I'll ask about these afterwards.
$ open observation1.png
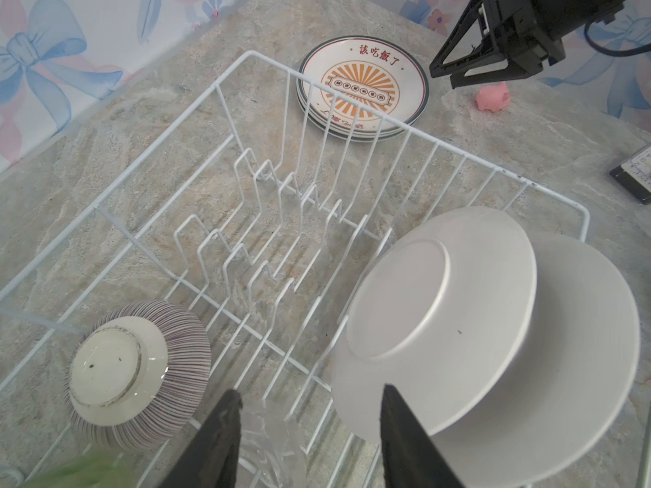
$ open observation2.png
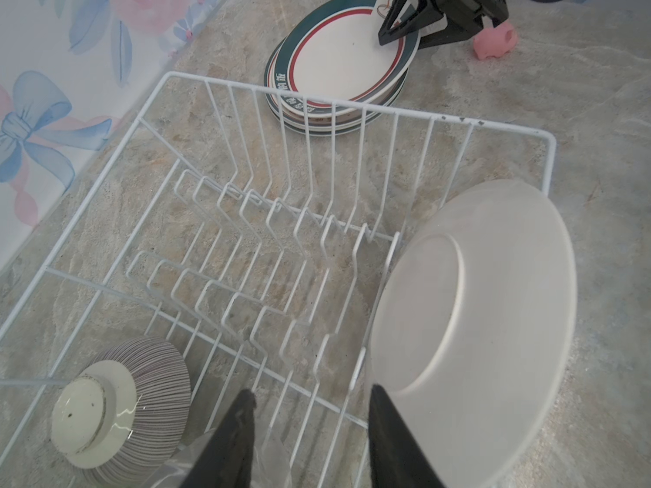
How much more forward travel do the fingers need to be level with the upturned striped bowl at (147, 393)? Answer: 0.096 m.
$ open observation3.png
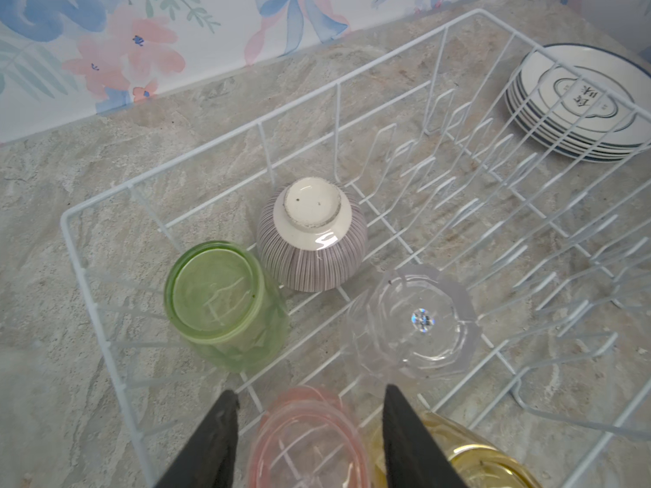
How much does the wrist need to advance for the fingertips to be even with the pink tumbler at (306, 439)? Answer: 0.032 m.
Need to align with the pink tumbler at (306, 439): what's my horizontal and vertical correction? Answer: Right by 0.002 m / down by 0.071 m.
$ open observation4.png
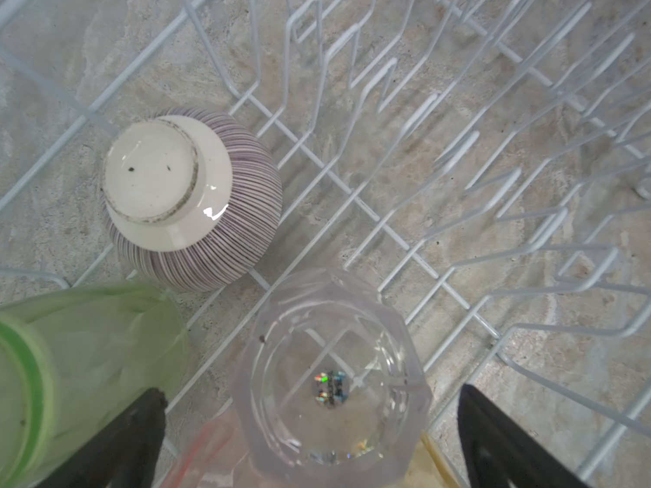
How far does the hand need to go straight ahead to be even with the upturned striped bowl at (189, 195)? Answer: 0.072 m.
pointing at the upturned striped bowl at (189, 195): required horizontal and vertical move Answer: Left by 0.054 m / up by 0.041 m.
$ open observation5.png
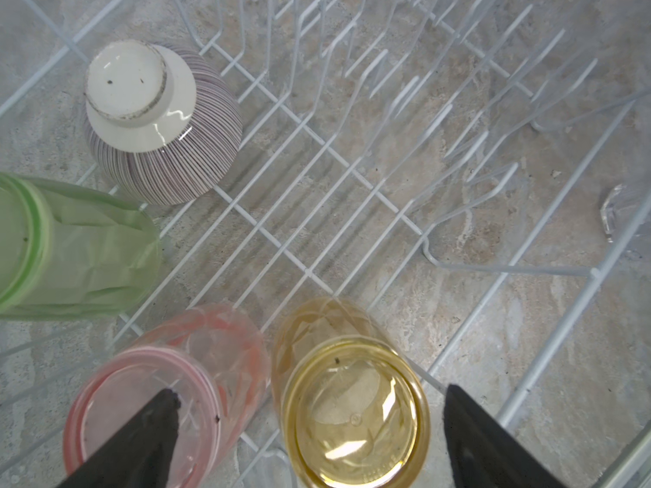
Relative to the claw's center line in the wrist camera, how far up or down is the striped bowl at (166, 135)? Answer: Up by 0.058 m.
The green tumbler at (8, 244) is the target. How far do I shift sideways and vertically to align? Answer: Left by 0.131 m / up by 0.026 m.
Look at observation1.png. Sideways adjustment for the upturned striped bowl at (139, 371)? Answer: Left by 0.117 m.
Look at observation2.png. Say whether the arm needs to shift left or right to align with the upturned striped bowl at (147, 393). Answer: Left.
